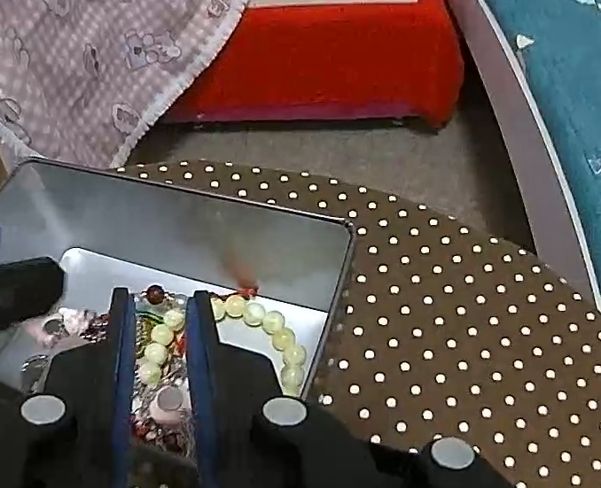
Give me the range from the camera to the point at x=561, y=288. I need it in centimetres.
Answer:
~24.6 centimetres.
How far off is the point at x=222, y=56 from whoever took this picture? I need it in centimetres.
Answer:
~111.3 centimetres.
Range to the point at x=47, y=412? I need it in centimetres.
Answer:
~7.5 centimetres.
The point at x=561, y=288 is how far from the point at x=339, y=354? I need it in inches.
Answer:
~4.5 inches.
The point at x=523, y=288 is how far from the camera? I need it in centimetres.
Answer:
~24.7 centimetres.
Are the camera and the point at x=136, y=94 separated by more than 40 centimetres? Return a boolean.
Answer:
True
